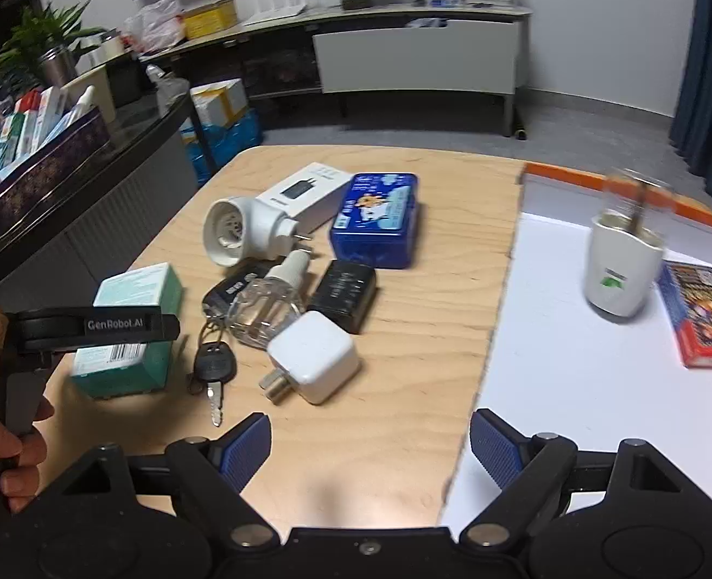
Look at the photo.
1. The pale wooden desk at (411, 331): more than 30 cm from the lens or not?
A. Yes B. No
B.
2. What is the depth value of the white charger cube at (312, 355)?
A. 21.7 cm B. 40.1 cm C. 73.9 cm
A.
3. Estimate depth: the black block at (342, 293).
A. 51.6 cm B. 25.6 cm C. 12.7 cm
B.
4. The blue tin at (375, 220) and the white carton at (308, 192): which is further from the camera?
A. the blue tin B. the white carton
B.
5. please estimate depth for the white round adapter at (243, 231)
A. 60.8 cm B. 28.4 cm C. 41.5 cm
B.
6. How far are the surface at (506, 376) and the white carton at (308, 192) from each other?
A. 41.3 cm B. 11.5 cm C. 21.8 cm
C.
